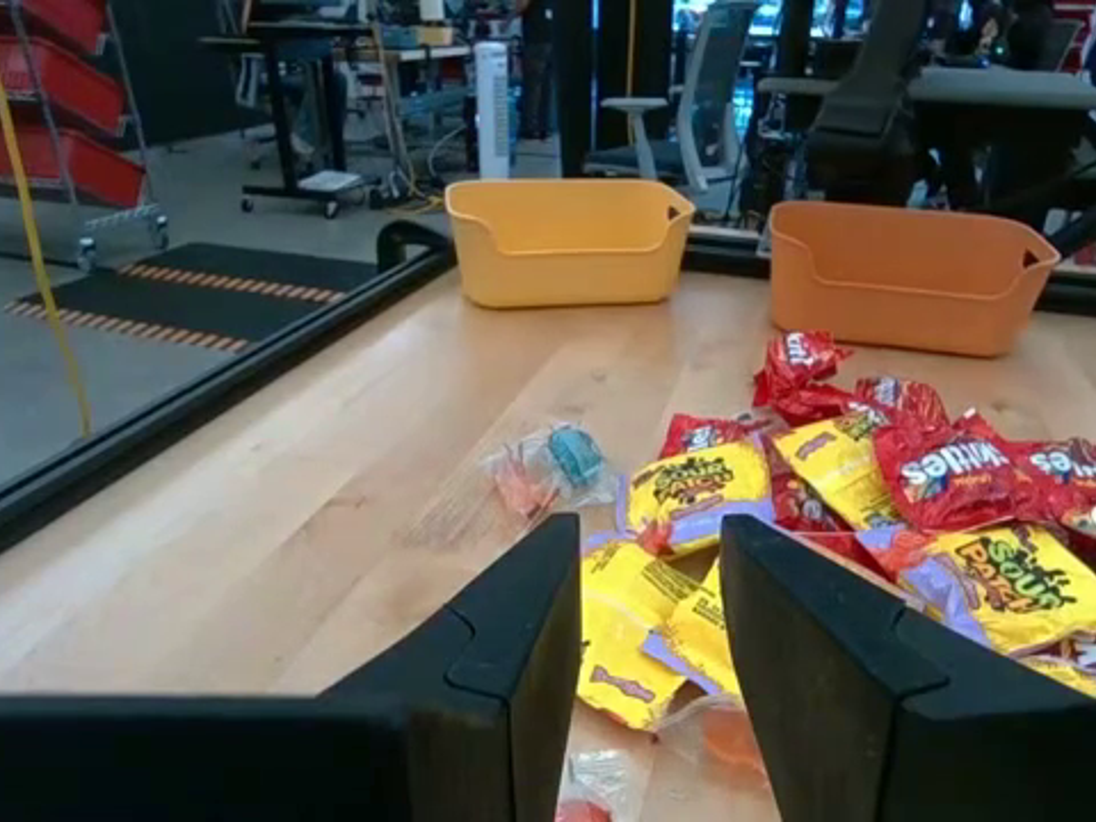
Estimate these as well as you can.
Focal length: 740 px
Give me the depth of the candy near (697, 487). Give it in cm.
34.7 cm
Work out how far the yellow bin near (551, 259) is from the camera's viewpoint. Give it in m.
0.590 m
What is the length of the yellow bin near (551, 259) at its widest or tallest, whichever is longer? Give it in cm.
18.7 cm
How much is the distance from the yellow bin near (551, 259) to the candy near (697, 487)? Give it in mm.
302 mm
